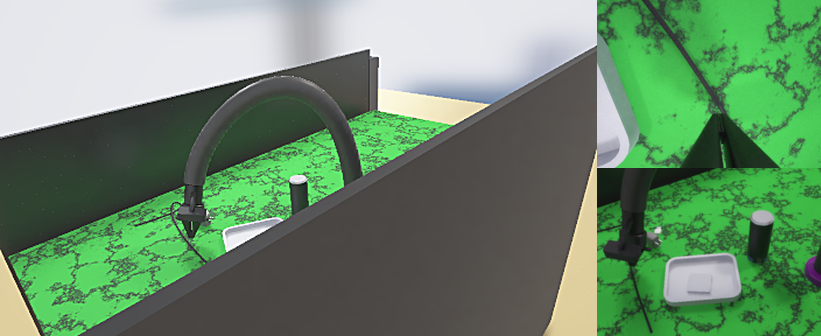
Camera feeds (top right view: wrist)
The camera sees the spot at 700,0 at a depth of 99 mm.
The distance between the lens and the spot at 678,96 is 108 mm.
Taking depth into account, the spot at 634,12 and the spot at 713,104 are 122 mm apart.
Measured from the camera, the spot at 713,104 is 117 mm away.
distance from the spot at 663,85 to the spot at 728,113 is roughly 84 mm
